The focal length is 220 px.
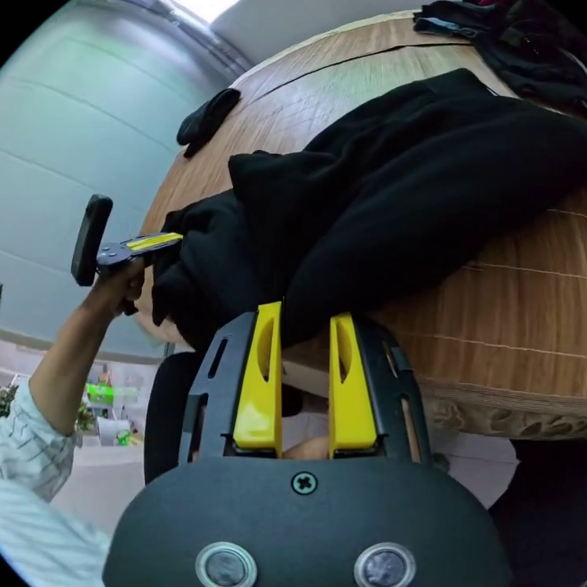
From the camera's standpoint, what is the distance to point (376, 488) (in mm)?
36

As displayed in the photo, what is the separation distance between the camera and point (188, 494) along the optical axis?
0.121ft

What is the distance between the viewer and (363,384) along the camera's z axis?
0.072m

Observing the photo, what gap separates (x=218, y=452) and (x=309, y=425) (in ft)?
2.952

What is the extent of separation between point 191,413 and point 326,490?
52 millimetres

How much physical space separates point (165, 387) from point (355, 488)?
17.21 inches

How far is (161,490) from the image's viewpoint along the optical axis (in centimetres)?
3.6

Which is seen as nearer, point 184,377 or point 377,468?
point 377,468

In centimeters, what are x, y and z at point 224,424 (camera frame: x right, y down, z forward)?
(-2.3, 4.1, 6.1)

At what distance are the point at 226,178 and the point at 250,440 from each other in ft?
1.745

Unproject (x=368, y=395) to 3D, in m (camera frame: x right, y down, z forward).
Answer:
(0.026, 0.035, 0.069)

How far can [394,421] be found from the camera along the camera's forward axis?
2.31 inches

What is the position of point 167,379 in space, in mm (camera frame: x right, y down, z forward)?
(-252, 161, 375)

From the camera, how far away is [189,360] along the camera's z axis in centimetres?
40.4

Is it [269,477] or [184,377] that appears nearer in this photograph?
[269,477]

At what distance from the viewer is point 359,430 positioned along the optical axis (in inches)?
2.28

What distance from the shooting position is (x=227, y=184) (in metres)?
0.447

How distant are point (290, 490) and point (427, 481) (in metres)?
0.035

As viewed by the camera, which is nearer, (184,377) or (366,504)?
(366,504)

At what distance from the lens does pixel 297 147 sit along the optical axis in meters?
0.338

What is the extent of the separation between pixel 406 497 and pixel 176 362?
1.539ft
